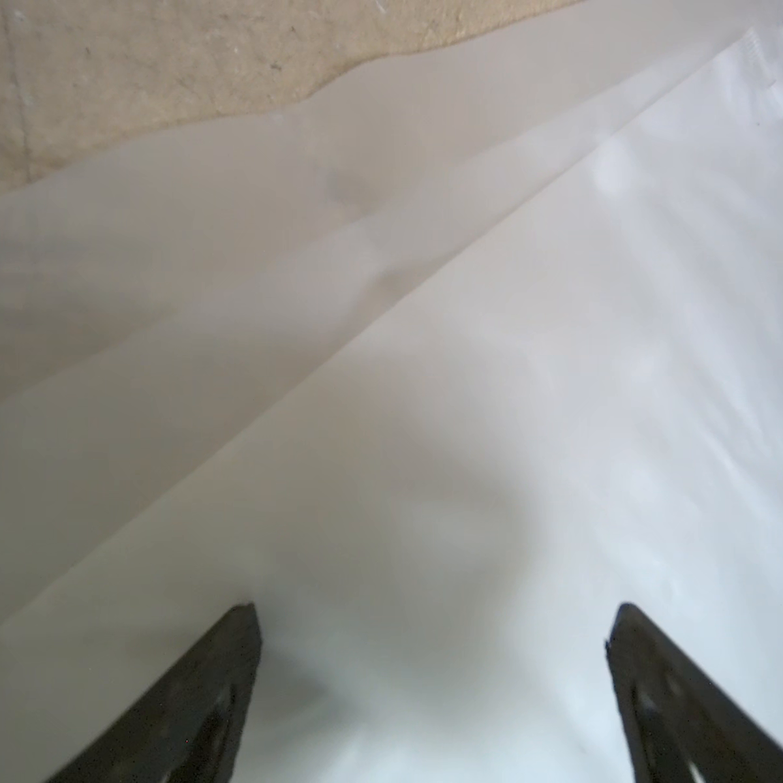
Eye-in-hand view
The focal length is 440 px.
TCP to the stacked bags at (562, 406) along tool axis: 5cm.
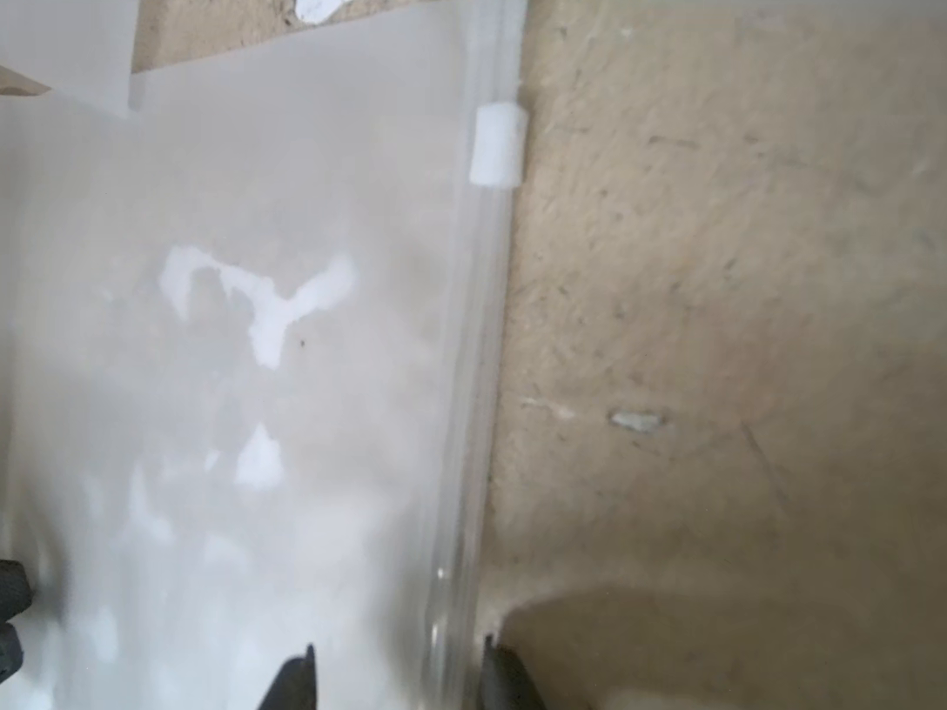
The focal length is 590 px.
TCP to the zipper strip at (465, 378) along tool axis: 3cm.
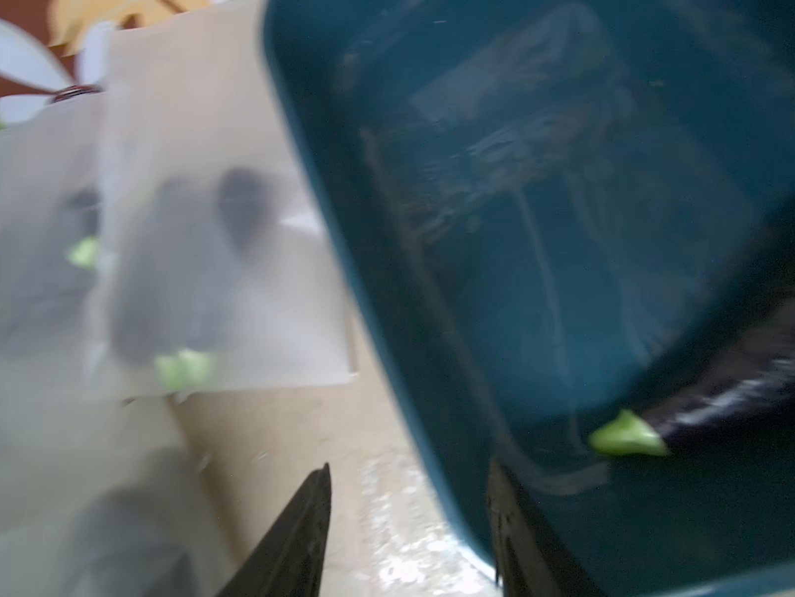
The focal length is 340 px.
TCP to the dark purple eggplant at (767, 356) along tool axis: 5cm.
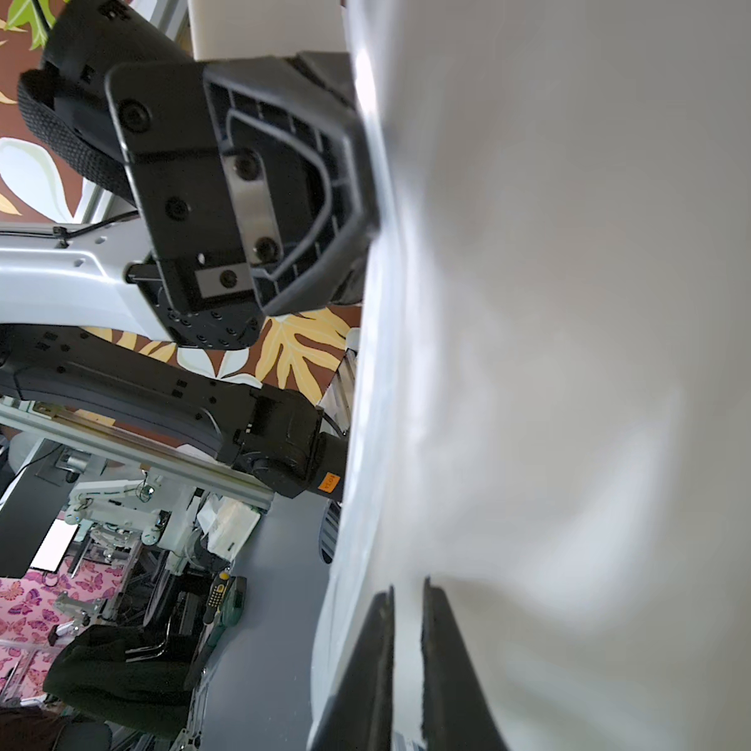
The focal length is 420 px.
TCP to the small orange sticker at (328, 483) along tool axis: 30cm.
